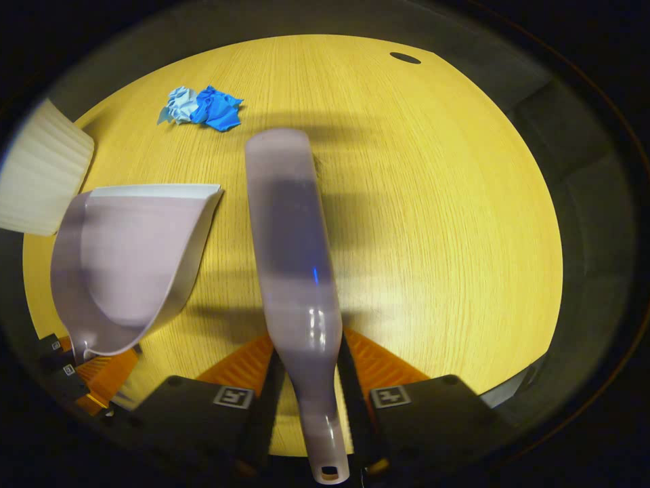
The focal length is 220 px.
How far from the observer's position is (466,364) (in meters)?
0.139

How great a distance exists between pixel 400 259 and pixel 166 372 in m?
0.229

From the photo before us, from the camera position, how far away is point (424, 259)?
0.488ft

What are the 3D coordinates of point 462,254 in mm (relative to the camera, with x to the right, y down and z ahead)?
(112, 9, 151)

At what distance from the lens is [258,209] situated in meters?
0.101

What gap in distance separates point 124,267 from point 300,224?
0.592 feet

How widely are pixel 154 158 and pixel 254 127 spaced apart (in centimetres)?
11.0

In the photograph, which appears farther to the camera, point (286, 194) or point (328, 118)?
point (328, 118)

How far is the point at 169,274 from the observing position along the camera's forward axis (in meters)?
0.139

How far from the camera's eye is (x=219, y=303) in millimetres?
136

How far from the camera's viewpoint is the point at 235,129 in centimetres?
15.5

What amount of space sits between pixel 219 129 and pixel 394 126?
0.157m

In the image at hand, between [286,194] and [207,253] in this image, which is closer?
[286,194]

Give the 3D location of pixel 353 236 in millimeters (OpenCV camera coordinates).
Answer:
(20, -6, 148)

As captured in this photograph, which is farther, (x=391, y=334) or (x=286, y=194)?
(x=391, y=334)

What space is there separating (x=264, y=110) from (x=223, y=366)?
225 millimetres

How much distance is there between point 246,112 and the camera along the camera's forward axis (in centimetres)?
15.8

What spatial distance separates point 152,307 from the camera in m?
0.134

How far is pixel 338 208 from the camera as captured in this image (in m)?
0.151

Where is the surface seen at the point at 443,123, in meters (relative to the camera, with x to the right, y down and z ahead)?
(0.130, -0.145, 0.170)
